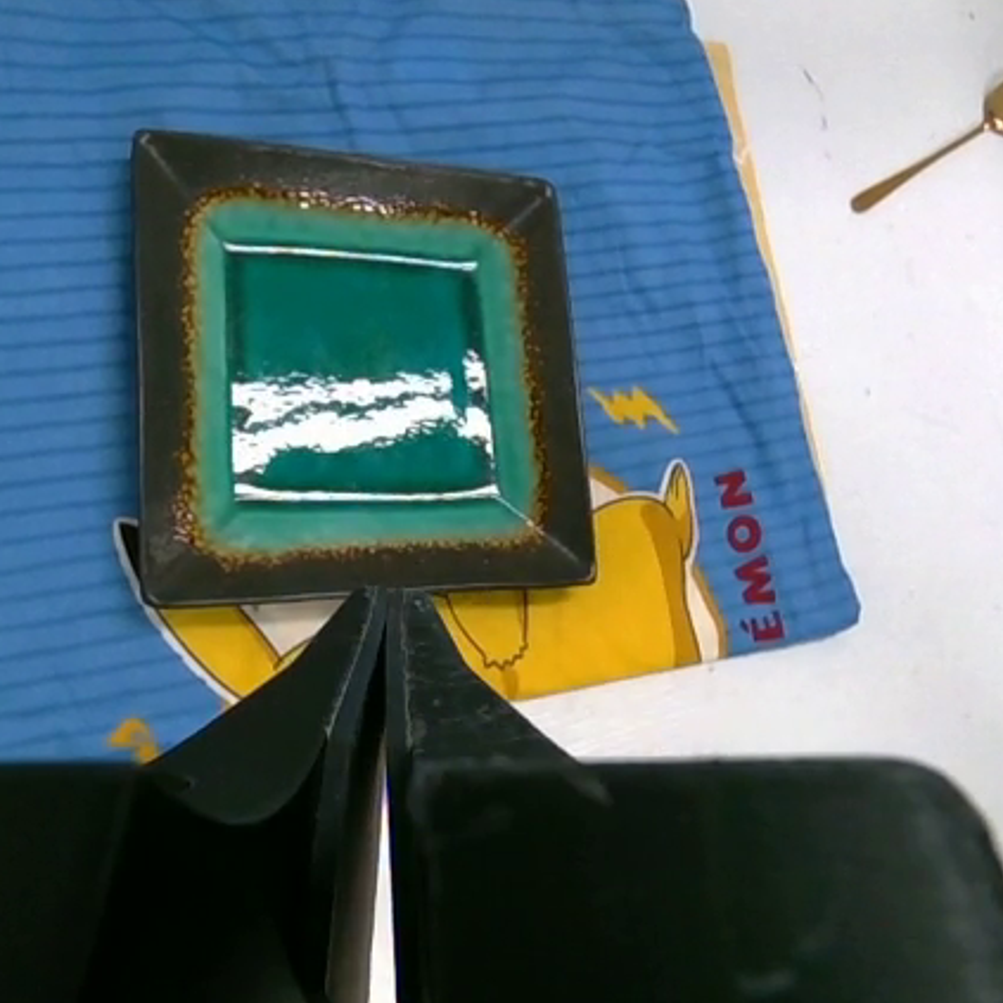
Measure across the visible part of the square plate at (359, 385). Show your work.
Actual span ≈ 20.3 cm
Opposite edges: (141, 368), (573, 360)
Span in pixels = √((573 - 141)² + (368 - 360)²) = 432 px
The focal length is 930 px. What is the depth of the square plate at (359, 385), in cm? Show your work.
Depth = focal length · actual span / span in pixels = 930 · 20.3 / 432 = 43.7 cm
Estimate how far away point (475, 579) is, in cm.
41.8
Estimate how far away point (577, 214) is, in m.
0.486
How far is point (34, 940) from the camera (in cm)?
3.1
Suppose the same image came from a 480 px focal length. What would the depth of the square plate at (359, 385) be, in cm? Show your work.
Depth = focal length · actual span / span in pixels = 480 · 20.3 / 432 = 22.6 cm
